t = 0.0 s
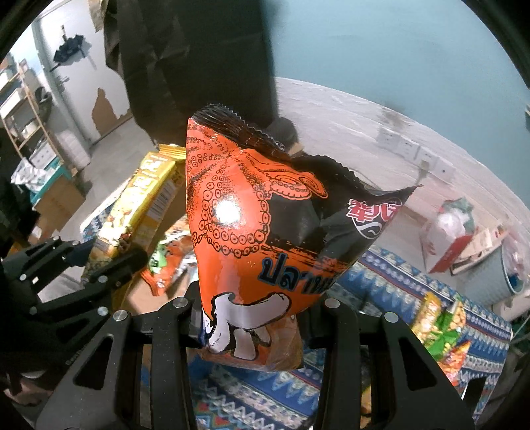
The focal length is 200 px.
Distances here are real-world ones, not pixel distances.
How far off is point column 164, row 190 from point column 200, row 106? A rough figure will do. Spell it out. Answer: Sixty-one centimetres
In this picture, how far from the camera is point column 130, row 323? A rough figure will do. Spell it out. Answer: Six centimetres
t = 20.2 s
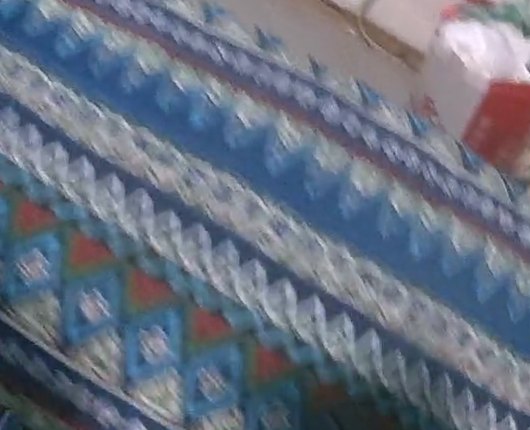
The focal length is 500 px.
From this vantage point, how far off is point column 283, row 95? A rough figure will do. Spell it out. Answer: Twenty-nine centimetres
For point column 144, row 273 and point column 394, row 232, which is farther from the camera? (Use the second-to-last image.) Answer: Point column 394, row 232
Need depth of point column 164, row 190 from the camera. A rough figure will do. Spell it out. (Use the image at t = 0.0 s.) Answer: Fifteen centimetres
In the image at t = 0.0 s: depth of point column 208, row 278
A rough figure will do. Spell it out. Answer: Seven centimetres
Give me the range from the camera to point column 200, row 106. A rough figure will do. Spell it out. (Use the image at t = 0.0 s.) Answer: Sixty-three centimetres
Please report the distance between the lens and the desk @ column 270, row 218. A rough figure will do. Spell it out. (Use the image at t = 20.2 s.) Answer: Twenty-seven centimetres
